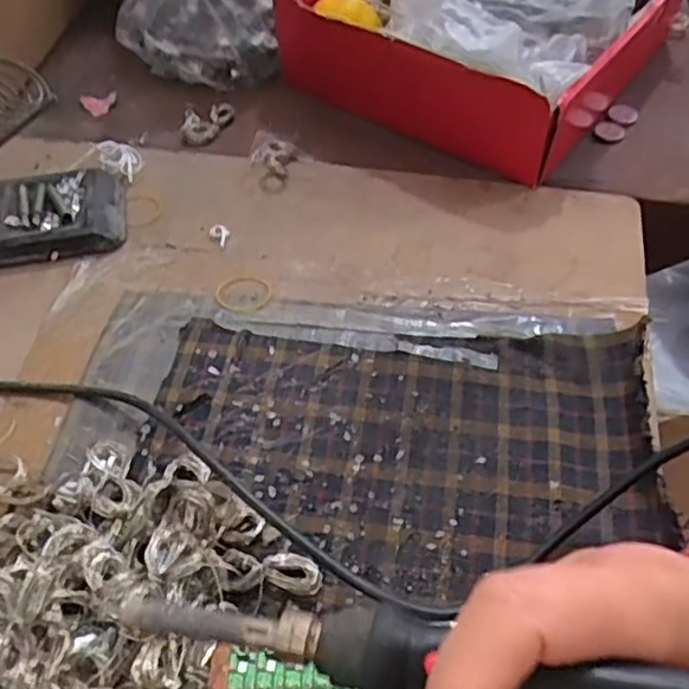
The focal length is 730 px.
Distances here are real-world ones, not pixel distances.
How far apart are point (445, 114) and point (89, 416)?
273mm

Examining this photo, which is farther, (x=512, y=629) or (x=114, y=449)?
(x=114, y=449)

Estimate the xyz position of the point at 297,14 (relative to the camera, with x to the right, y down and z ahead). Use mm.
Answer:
(-30, -213, 480)

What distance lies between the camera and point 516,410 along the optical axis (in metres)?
0.36

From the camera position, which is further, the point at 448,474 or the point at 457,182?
the point at 457,182

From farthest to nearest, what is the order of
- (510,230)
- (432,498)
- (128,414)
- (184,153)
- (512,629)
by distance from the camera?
1. (184,153)
2. (510,230)
3. (128,414)
4. (432,498)
5. (512,629)

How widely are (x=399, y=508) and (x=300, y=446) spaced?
0.186 ft

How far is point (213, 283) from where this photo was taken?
16.43 inches

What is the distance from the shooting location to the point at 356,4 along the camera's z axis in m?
0.49

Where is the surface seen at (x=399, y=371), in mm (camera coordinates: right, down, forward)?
(29, 14, 375)

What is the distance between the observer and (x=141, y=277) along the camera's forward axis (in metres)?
0.42

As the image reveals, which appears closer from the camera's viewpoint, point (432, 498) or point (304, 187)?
point (432, 498)

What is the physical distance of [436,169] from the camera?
1.550ft

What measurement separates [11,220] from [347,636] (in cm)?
35.7

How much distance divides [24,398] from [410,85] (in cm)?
28.6

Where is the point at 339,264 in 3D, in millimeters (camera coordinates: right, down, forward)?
(-3, -46, 424)

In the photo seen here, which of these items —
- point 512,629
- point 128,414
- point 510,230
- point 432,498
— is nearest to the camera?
point 512,629

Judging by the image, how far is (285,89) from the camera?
53.7cm

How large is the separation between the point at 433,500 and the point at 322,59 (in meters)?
0.31

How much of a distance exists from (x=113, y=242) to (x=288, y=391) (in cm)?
15.0

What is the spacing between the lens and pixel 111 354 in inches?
15.19

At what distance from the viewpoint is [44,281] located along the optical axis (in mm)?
423

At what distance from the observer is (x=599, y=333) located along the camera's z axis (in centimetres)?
38.4
